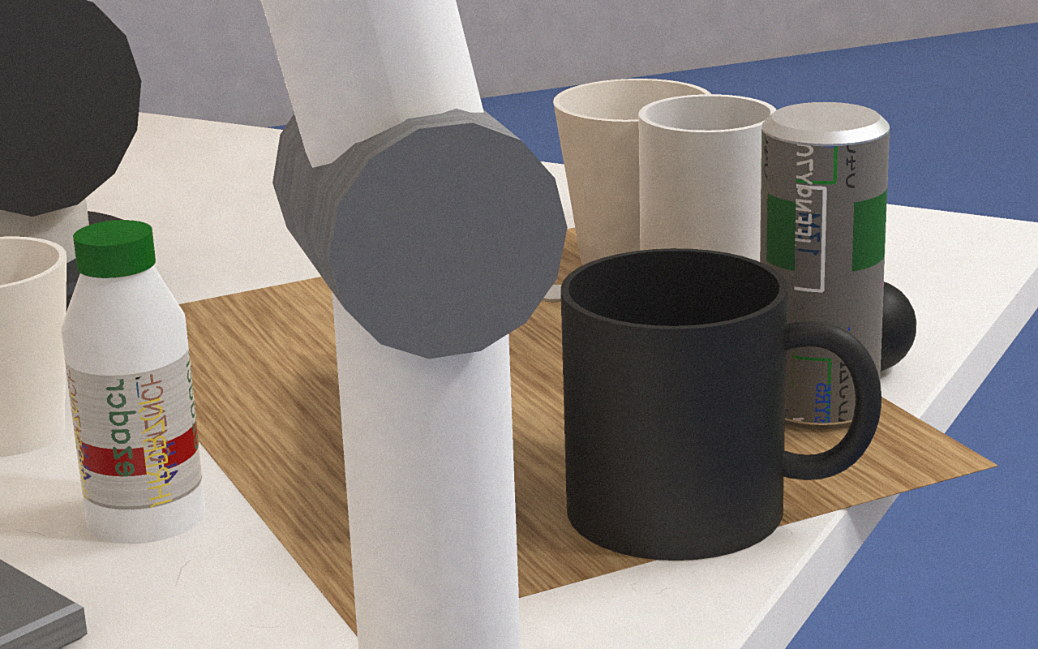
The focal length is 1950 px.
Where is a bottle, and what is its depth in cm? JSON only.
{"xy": [130, 390], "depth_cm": 74.8}
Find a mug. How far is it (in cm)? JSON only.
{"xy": [689, 401], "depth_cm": 71.9}
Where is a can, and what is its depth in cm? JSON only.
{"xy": [825, 242], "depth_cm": 81.2}
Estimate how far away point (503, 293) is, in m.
0.51
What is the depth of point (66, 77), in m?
0.93
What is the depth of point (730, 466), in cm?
73.3
